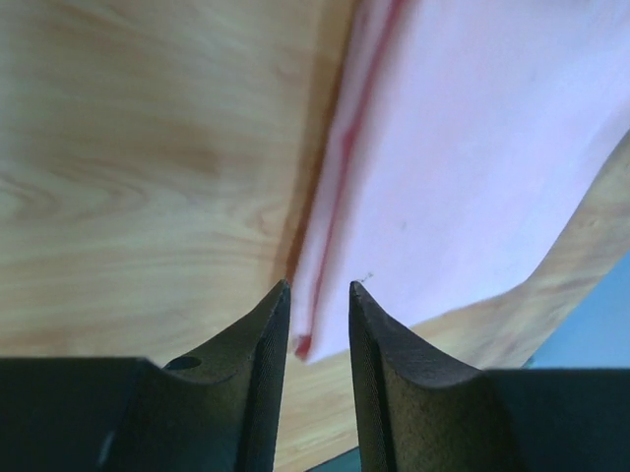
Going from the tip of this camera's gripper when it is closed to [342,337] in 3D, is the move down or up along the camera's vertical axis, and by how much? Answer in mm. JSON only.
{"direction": "down", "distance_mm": 39}

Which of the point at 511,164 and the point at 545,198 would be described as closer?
the point at 511,164

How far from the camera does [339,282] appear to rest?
7.65 inches

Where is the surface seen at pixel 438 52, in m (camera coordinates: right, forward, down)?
(0.042, 0.138, -0.068)

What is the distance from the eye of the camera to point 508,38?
6.01 inches

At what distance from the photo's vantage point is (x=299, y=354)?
23.2 cm

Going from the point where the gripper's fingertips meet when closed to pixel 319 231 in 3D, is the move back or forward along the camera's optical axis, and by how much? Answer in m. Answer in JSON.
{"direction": "forward", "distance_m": 0.037}

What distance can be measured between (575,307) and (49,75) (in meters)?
0.816

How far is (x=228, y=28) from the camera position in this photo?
0.419ft

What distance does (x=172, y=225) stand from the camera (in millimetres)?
163

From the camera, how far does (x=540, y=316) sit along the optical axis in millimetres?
603

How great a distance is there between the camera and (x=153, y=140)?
13.8cm

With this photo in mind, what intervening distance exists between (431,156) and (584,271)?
1.749ft

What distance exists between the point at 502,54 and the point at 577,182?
167 millimetres

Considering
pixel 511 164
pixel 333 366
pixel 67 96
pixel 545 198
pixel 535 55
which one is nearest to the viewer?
pixel 67 96

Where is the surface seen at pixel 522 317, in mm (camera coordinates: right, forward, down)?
(288, 547, 112)

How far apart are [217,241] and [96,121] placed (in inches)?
2.86

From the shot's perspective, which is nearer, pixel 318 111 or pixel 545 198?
pixel 318 111

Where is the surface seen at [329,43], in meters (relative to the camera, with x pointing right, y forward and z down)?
(0.003, 0.149, -0.076)

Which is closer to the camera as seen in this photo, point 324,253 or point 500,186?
point 324,253

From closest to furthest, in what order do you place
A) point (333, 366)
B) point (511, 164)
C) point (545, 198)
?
1. point (511, 164)
2. point (545, 198)
3. point (333, 366)

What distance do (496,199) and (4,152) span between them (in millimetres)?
232

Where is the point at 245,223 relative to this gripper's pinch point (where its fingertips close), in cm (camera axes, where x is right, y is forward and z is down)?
(-3.5, 3.3, -2.8)

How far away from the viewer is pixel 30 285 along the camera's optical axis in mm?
148

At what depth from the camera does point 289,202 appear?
189mm

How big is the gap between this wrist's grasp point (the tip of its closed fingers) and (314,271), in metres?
0.049

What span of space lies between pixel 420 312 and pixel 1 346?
0.756ft
